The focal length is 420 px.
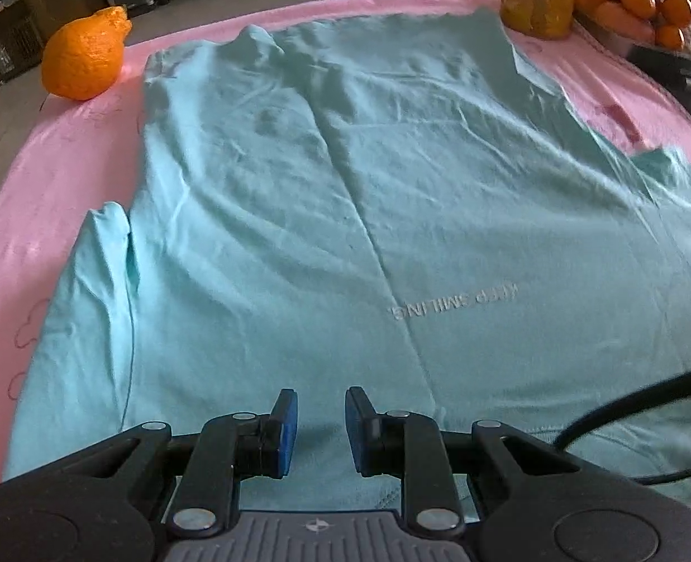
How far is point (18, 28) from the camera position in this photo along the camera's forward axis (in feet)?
4.371

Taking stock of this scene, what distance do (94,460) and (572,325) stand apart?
201 millimetres

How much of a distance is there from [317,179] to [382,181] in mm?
39

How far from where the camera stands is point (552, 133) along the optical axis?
261 mm

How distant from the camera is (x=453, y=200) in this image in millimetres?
232

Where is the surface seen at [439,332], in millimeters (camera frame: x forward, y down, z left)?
(186, 23, -43)

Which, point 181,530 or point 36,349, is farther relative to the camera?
point 36,349

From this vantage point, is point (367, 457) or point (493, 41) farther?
point (493, 41)

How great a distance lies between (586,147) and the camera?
248mm

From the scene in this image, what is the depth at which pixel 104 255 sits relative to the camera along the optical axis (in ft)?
0.608

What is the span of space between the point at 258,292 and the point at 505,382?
125mm

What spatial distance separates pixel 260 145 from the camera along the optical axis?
0.889 ft

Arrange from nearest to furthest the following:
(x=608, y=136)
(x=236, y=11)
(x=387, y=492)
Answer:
(x=387, y=492) < (x=608, y=136) < (x=236, y=11)

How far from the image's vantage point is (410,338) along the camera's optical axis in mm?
185

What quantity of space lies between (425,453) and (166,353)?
14.7cm

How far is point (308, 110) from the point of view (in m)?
0.291

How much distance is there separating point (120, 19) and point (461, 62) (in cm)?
35.5

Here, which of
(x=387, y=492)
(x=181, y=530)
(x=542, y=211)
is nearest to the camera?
(x=181, y=530)

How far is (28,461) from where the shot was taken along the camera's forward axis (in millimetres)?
145

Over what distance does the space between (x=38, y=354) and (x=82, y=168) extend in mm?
189

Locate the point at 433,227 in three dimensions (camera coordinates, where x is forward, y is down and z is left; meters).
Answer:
(0.221, -0.029, -0.048)

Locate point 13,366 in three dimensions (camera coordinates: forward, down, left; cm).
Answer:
(18.7, 5.0, 19.8)

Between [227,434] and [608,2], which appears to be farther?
[608,2]
